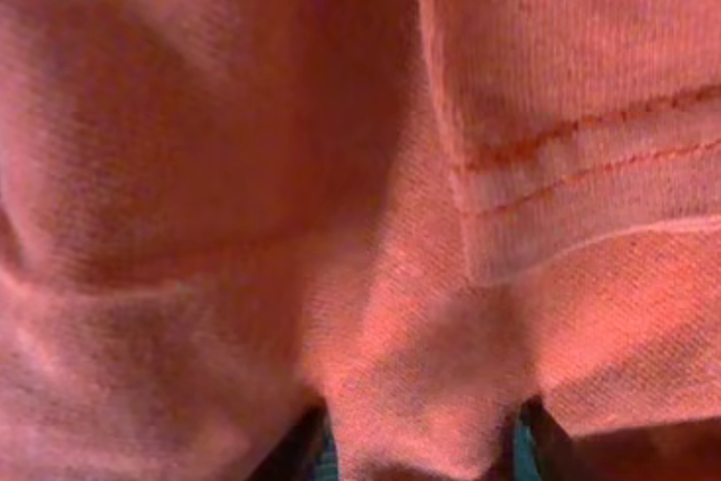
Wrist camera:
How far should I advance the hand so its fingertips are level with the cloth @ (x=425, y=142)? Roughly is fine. 1 centimeter
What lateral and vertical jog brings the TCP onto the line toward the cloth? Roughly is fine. 0 centimeters right and 4 centimeters up
